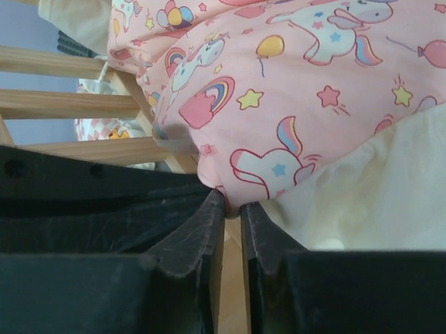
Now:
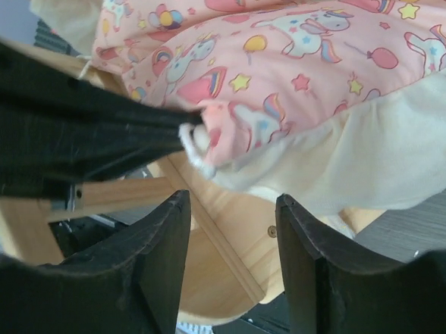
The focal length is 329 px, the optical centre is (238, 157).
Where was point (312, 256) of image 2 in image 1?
on the gripper
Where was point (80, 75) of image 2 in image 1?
[100, 78]
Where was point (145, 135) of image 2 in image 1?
moved
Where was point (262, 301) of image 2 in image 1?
hidden
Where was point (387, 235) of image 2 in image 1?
hidden
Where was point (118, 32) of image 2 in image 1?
[128, 32]
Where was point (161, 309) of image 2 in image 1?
on the gripper
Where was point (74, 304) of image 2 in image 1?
on the gripper
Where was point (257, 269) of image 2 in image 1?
hidden
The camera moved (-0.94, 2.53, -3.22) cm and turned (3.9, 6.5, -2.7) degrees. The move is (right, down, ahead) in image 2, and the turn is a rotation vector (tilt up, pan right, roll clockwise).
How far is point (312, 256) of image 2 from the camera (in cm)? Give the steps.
Same point in image 1: it moves with the camera, so can't triangulate
Depth by eye ≈ 7.6 cm
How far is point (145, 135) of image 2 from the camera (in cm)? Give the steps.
Same point in image 1: it moved, so can't triangulate
Depth by eye ≈ 18.0 cm
